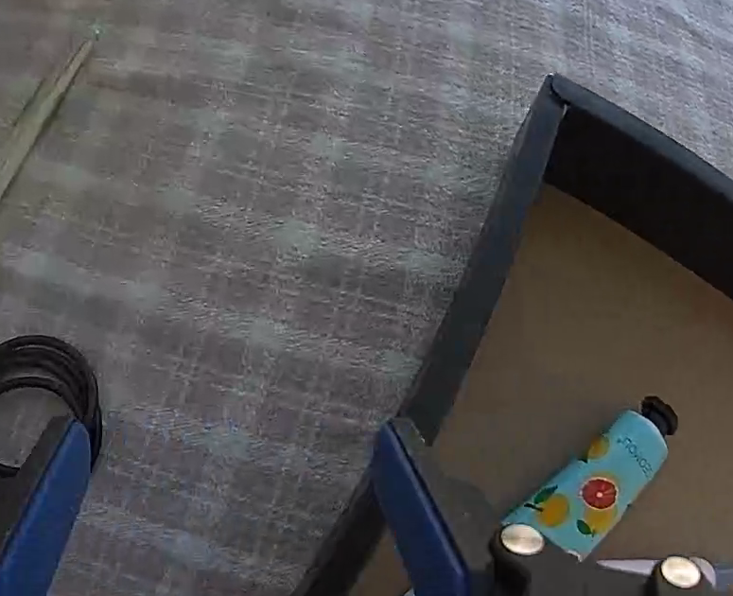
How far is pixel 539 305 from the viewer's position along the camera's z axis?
0.705 feet

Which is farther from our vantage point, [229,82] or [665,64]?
[665,64]

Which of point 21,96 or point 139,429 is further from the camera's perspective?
point 21,96

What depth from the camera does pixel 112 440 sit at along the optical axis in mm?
184

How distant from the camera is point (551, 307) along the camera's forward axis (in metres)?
0.215

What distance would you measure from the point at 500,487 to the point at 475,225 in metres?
0.098

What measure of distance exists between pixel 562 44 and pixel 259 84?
0.152m

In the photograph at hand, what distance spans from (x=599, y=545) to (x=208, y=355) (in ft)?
0.529

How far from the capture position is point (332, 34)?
0.244 metres

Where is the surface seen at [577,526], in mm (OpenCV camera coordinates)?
(74, 75, 175)

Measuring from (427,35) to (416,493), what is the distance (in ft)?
0.719

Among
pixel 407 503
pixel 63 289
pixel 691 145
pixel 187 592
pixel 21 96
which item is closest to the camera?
pixel 407 503

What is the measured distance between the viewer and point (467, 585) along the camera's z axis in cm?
7.5

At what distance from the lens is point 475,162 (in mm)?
232

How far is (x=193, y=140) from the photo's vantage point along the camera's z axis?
221 mm

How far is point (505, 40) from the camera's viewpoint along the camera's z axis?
255 millimetres

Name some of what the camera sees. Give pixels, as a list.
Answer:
- black cable (30,397)

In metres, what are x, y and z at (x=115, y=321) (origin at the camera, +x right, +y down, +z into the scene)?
(-0.090, 0.009, 0.196)
